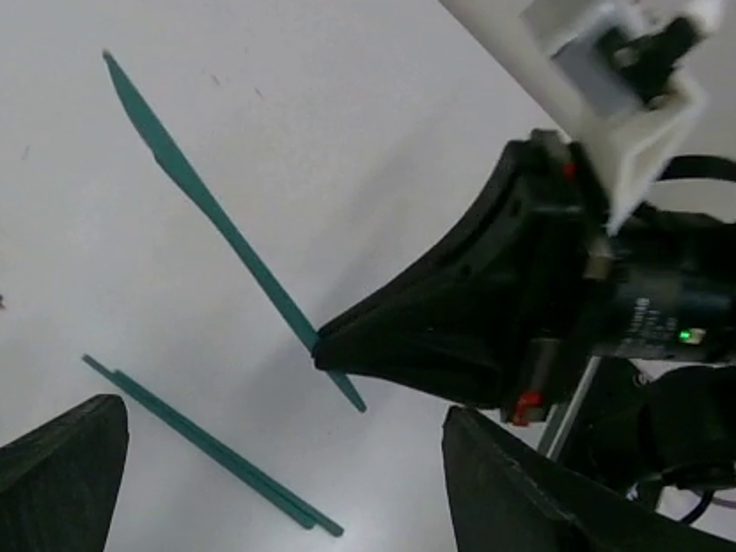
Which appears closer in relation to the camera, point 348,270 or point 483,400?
point 483,400

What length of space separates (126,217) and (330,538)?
265 millimetres

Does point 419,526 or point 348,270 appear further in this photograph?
point 348,270

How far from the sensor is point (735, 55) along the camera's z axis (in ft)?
2.196

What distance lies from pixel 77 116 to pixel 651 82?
1.318 ft

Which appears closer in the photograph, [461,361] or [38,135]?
[461,361]

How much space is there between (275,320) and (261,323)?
0.037ft

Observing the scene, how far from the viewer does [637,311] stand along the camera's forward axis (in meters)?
0.260

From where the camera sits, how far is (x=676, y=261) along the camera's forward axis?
0.258 m

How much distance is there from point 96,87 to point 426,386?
0.356 meters

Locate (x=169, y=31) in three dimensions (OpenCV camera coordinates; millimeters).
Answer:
(-160, -196, 563)

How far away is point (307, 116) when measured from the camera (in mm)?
604

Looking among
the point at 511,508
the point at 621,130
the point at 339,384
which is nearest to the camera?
the point at 511,508

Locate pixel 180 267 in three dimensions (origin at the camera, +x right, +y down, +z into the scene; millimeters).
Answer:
(-133, -6, 488)

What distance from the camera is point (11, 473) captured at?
0.305 feet

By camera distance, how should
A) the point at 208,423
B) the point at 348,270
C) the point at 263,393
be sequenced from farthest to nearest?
the point at 348,270
the point at 263,393
the point at 208,423

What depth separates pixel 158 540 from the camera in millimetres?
407

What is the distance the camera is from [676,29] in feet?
0.705

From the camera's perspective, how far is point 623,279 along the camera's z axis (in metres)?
0.252

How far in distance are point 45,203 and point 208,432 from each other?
0.617 feet

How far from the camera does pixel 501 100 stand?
74.7cm

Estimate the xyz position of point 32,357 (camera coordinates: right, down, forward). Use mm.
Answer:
(-207, 50, 411)

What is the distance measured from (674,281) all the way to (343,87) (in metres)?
0.436
